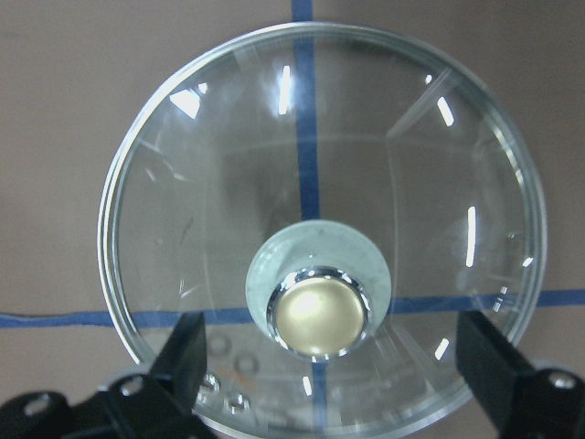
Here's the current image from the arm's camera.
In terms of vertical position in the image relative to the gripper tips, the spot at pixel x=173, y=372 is further down.
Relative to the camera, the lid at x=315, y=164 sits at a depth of 0.24 m.
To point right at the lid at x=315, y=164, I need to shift 0.00 m left and 0.05 m up.
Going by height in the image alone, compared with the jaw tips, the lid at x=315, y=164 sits higher.
